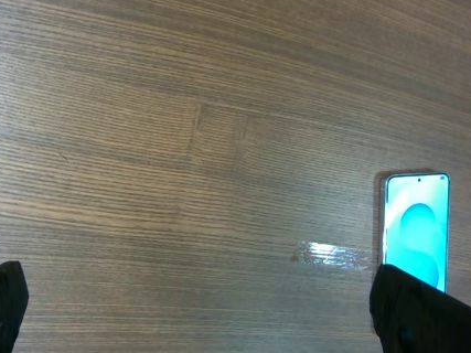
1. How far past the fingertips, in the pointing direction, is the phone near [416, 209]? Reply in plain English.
The along-axis distance from the fingertips to the phone near [416, 209] works out to 186 mm.
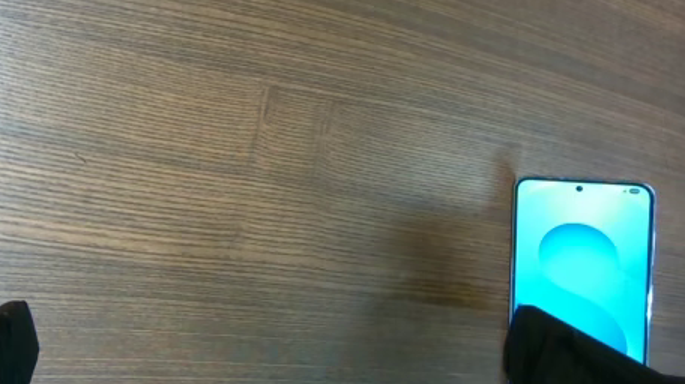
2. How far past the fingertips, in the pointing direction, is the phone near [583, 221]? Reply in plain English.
The along-axis distance from the fingertips to the phone near [583, 221] works out to 183 mm.
